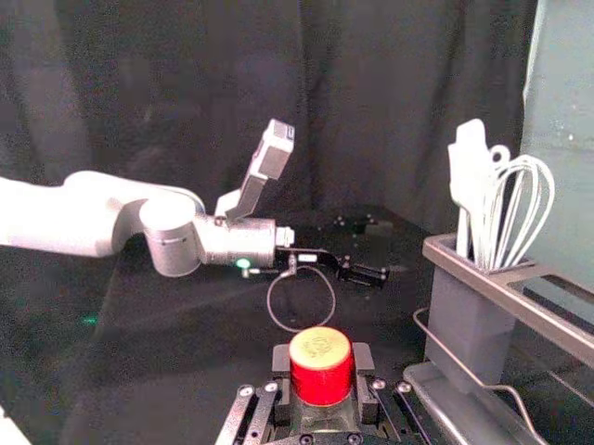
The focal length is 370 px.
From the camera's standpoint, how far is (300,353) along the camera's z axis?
0.142m

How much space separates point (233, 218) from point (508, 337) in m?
0.280

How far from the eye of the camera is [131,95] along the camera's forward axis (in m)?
0.692

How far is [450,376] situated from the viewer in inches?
12.65

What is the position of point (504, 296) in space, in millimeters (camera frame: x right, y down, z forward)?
(139, 49, 242)

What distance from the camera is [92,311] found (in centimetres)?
79.0

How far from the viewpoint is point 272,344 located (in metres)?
0.437

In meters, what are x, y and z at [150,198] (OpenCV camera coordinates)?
(-0.167, -0.028, 0.419)

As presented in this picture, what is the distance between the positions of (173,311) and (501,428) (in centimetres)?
40.2

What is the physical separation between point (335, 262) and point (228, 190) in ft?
1.483

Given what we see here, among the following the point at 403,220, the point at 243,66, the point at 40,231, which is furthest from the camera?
the point at 403,220

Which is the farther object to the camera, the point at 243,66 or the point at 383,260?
the point at 243,66

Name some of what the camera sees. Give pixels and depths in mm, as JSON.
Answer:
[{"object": "red cap", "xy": [322, 364], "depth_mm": 137}]

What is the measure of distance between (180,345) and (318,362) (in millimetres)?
348

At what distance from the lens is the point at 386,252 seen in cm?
42.5

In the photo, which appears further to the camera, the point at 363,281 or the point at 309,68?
the point at 309,68

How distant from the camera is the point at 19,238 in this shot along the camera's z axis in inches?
15.28

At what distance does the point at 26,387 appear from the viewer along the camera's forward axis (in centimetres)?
81.6
